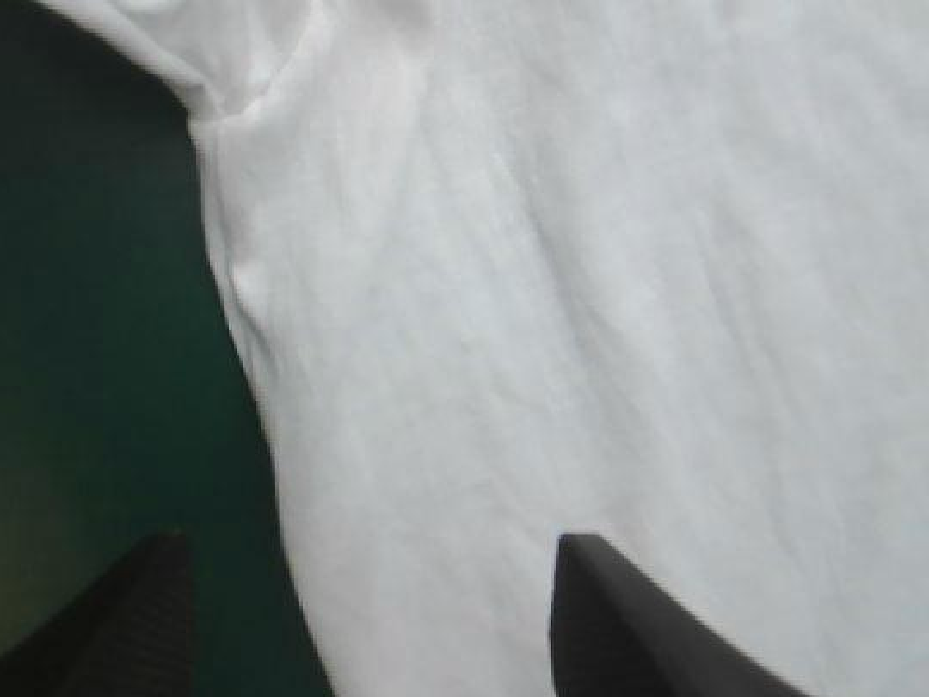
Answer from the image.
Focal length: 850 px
- fingertip plane to the cloth seen at (x=572, y=265): 7.9 centimeters.
- horizontal and vertical TCP correction for the cloth seen at (x=572, y=265): 4.2 centimeters right / 2.8 centimeters up.
